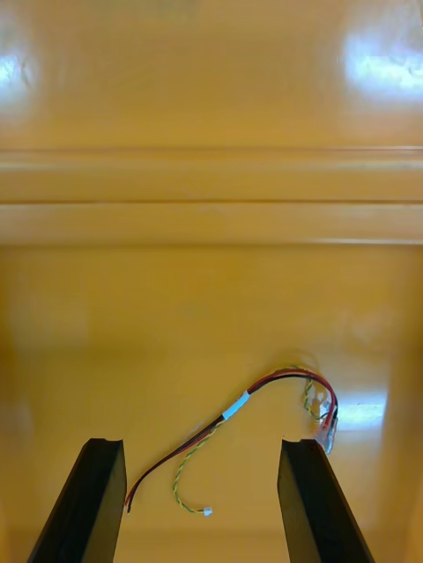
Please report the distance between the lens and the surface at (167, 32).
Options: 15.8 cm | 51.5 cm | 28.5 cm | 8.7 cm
15.8 cm
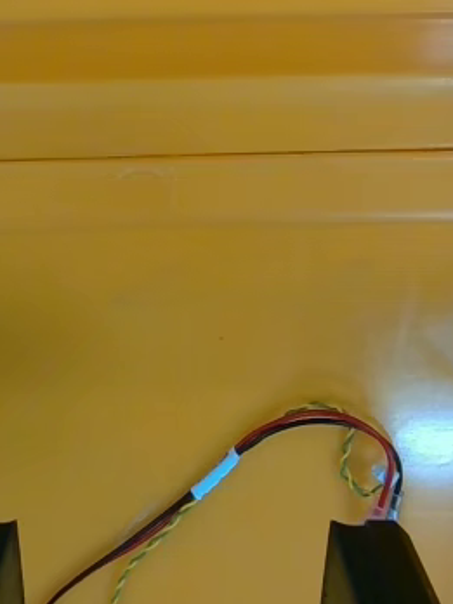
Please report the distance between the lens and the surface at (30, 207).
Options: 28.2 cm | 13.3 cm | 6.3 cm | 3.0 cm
13.3 cm
